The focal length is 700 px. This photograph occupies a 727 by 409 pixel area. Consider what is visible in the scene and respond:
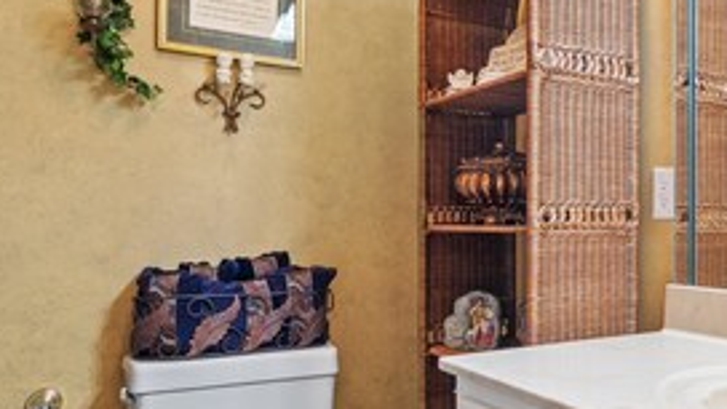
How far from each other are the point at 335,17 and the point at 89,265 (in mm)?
938

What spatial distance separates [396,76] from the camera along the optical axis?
226 cm

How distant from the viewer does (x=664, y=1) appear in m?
1.53

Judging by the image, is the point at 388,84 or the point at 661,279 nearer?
the point at 661,279

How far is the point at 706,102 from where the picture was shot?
141 centimetres

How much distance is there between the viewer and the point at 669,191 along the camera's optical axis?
1.51 meters

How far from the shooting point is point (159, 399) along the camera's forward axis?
1.84 meters

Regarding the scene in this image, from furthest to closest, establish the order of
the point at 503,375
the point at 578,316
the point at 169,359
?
the point at 169,359
the point at 578,316
the point at 503,375

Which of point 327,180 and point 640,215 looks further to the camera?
point 327,180

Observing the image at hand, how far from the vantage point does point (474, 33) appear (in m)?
2.04

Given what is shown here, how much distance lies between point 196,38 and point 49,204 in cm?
54

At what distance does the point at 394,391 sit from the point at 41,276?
995mm

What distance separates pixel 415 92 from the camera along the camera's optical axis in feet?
7.46

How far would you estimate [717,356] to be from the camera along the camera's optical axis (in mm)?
1170

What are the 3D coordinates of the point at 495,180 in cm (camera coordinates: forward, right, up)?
(176, 34, 6)

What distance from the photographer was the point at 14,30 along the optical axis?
1.90 metres

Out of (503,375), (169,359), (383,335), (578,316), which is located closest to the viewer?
(503,375)

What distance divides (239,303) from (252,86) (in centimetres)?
59

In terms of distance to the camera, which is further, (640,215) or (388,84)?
(388,84)

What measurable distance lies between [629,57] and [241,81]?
105cm

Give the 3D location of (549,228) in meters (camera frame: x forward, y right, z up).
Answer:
(1.49, 0.41, -0.05)

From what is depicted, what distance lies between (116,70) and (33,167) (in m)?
0.30

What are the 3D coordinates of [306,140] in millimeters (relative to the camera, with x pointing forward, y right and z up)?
(2153, -146, 192)
